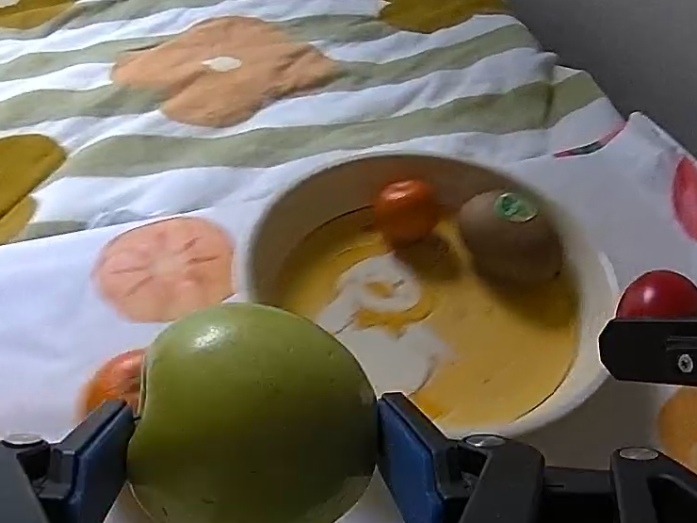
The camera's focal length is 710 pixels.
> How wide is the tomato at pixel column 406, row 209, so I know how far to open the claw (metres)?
0.04 m
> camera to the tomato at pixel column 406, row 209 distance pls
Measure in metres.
0.39 m
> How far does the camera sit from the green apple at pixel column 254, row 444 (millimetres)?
123 mm
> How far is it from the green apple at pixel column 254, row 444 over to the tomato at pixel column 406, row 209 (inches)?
11 in
